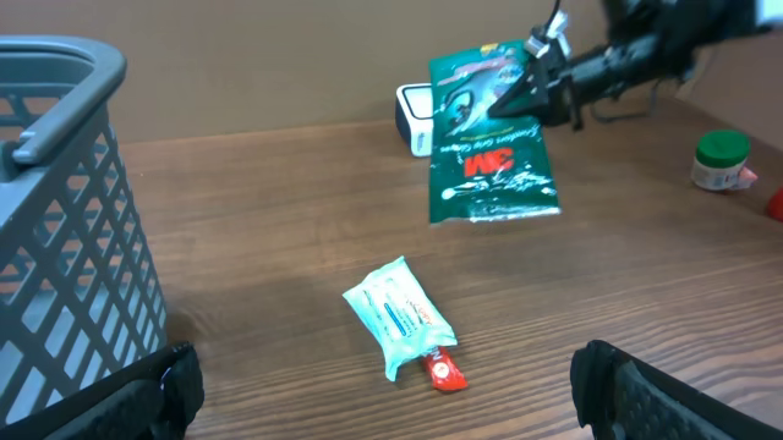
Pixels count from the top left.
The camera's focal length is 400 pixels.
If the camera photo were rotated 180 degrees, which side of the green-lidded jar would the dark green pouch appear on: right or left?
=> right
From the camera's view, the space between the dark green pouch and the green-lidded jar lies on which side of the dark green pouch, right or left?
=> right
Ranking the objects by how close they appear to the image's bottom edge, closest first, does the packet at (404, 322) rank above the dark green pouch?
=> yes
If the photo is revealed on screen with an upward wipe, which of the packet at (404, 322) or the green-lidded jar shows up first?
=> the packet
